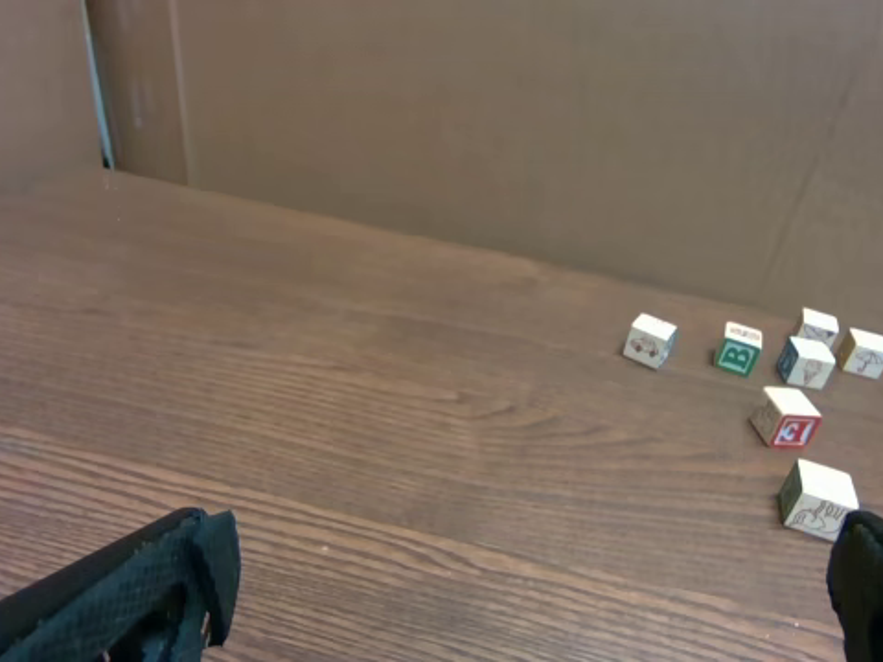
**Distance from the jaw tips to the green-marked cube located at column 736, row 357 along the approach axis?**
~13.8 inches.

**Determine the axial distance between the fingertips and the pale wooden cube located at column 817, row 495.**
~7.2 inches.

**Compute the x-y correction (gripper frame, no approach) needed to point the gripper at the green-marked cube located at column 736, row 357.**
Right by 7.1 inches / down by 6.2 inches.

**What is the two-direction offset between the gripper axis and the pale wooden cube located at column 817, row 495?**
Right by 6.6 inches / down by 6.0 inches.

